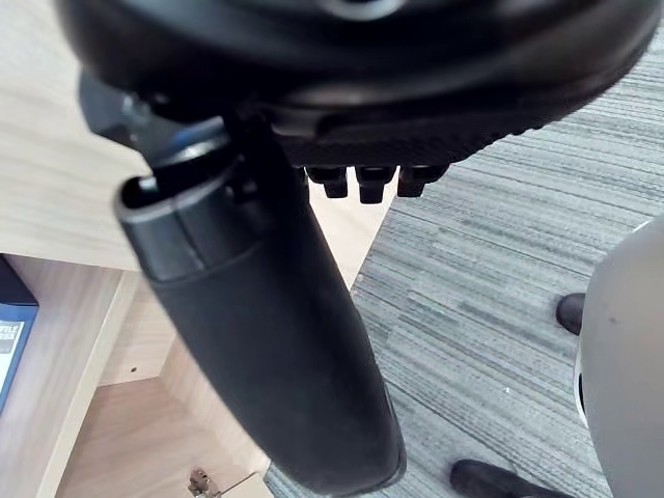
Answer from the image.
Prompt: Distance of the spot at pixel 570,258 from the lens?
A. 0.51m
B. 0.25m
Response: A

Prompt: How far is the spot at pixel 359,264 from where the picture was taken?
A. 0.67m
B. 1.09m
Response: A

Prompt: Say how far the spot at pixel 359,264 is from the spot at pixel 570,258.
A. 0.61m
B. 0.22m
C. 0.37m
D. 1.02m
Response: C

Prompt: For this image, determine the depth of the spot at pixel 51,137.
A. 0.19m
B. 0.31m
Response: A

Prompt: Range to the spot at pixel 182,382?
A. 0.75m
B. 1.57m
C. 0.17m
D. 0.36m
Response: A

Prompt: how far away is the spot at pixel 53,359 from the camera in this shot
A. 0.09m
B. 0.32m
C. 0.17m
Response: B

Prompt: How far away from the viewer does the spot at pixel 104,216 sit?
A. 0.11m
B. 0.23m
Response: B

